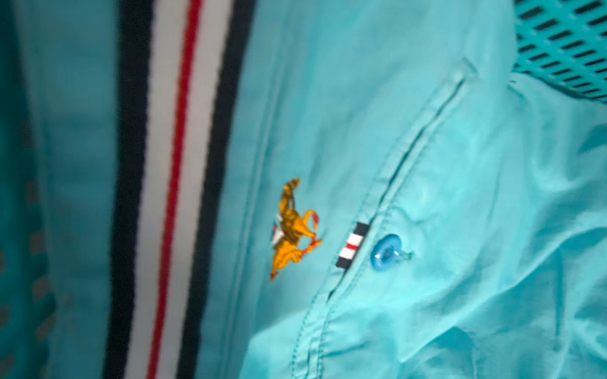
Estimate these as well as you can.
camera distance the surface at column 561, row 105 minus the surface at column 288, row 244 - 4 cm
depth of the surface at column 327, row 40 - 7 cm
the surface at column 499, row 234 ↔ the surface at column 527, row 37 distance - 8 cm
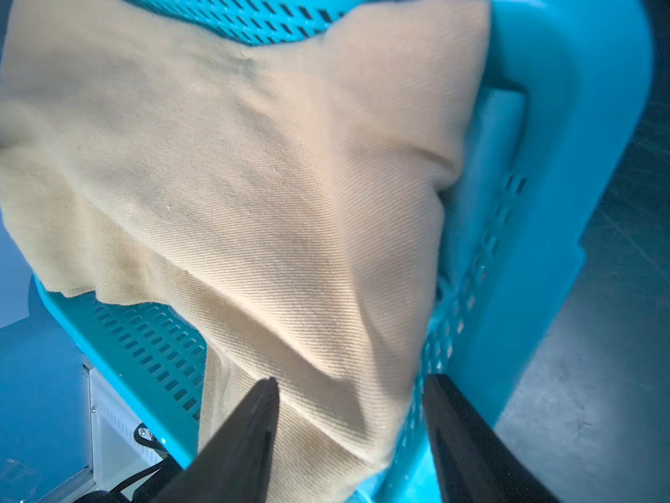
camera distance the surface at column 60, row 320 minus the surface at column 156, row 199 - 9 cm
depth of the surface at column 665, row 315 - 14 cm
the surface at column 60, row 320 ↔ the surface at column 514, row 420 distance - 36 cm
